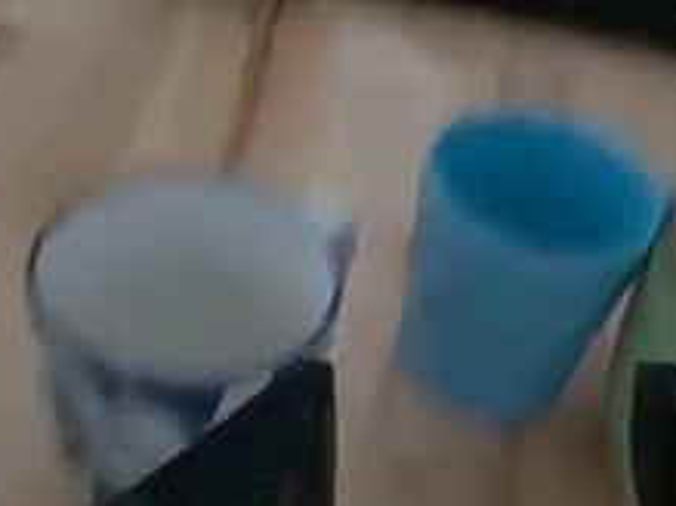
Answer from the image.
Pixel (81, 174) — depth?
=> 47.1 cm.
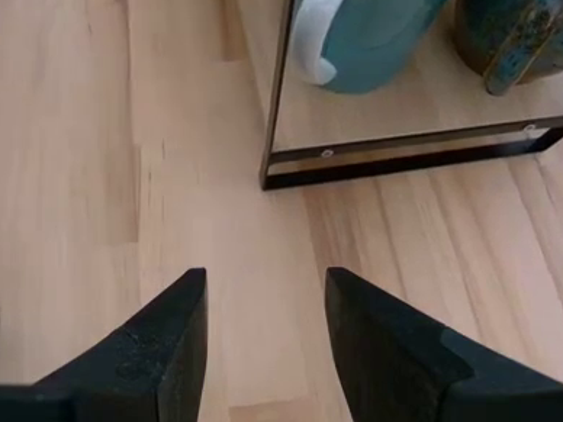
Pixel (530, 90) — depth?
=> 30.8 cm.
